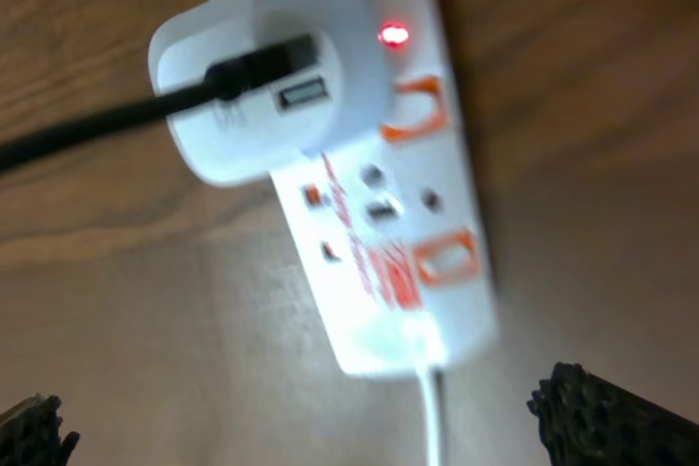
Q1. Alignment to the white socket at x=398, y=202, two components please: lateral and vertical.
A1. 40 mm to the right, 15 mm up.

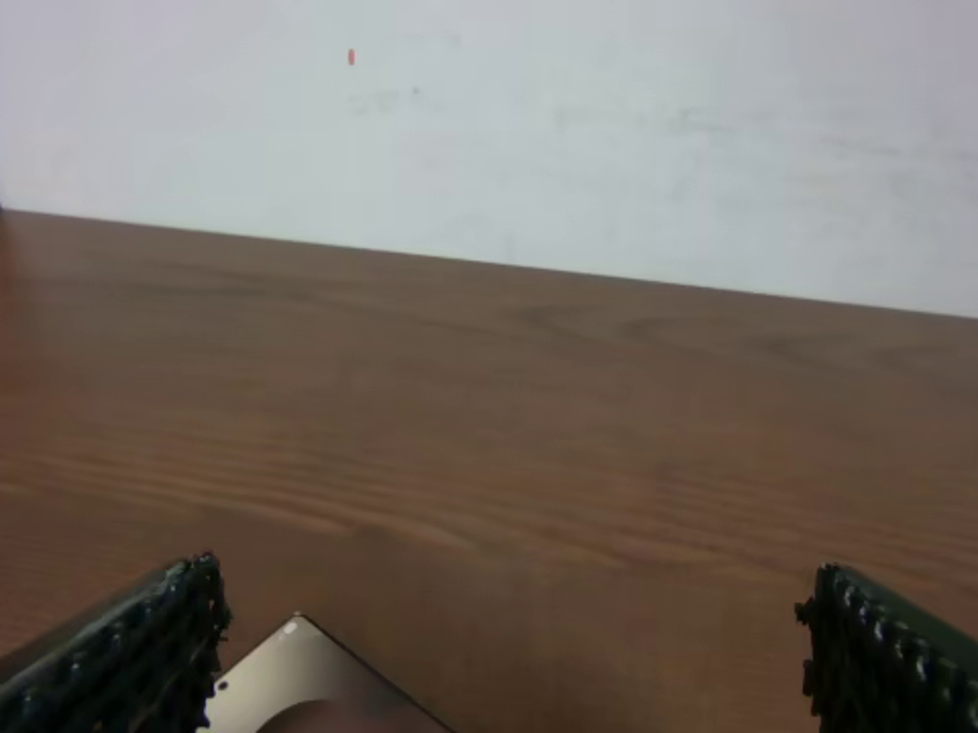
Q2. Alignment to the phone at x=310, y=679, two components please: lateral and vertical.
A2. 81 mm to the left, 140 mm down.

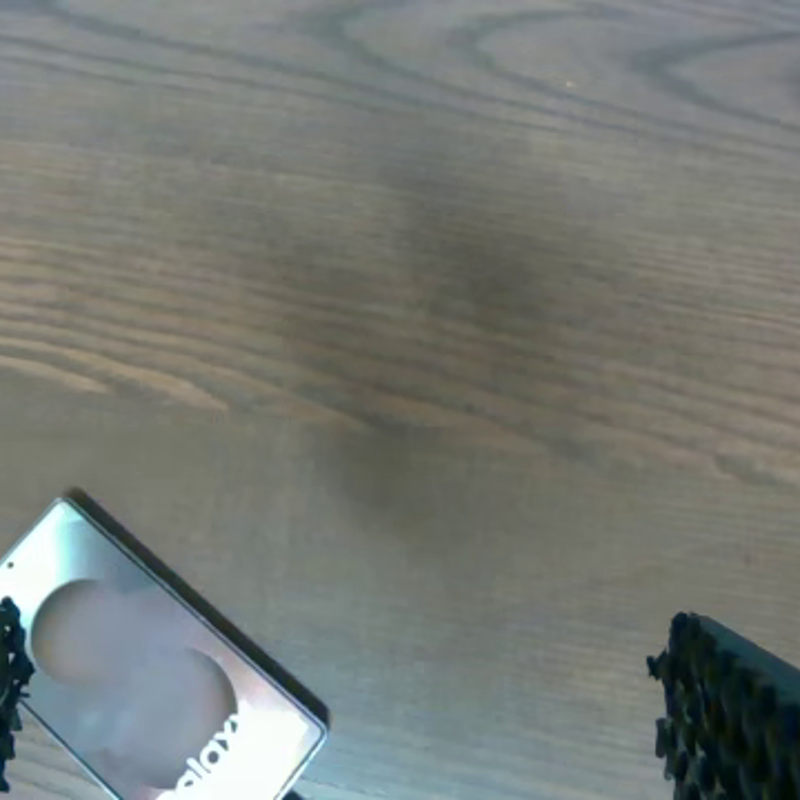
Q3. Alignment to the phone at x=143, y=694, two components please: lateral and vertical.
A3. 93 mm to the left, 178 mm down.

